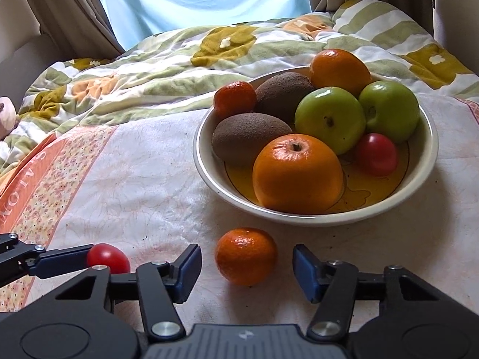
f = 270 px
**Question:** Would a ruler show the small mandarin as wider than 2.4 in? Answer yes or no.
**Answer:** no

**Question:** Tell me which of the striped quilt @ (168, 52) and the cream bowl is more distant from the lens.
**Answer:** striped quilt

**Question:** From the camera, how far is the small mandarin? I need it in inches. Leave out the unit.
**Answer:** 5.9

